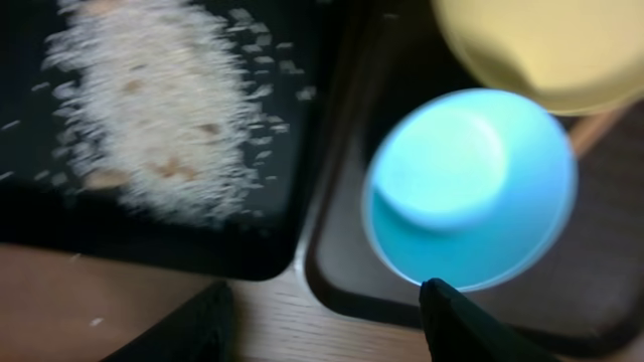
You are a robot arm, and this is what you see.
Prompt: How far am I from the light blue bowl @ (470, 184), measured at the fingertips?
A. 17.1 cm
B. 7.9 cm
Response: A

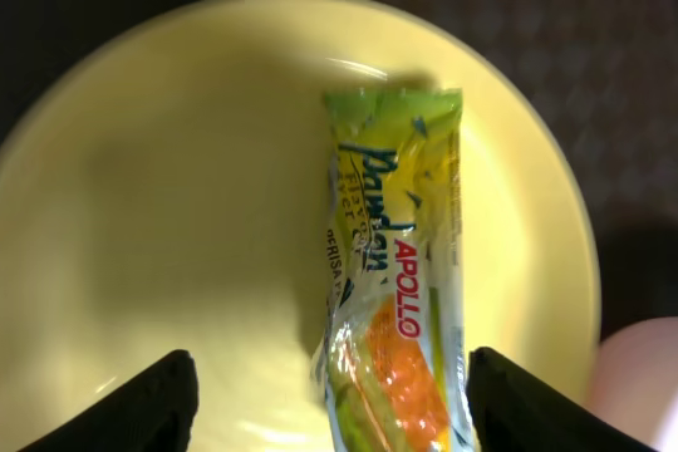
Prompt: How far am I from the plate @ (142, 246), measured at the fingertips?
A. 3.3 cm
B. 6.8 cm
Response: B

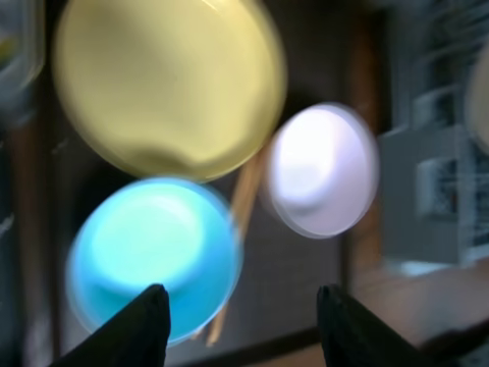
Prompt: How far am I from the light blue bowl @ (158, 238), measured at the fingertips?
A. 19.7 cm
B. 9.9 cm
Response: A

